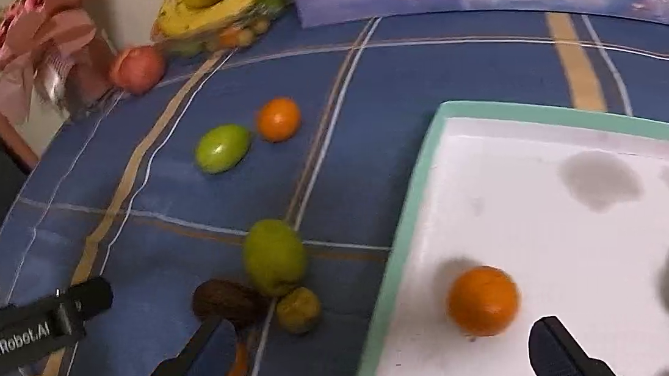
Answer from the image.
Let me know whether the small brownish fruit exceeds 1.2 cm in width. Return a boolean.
True
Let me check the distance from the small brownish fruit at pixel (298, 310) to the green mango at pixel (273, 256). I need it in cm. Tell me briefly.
About 3.4 cm.
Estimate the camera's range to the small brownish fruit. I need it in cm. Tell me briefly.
The camera is 19.8 cm from the small brownish fruit.
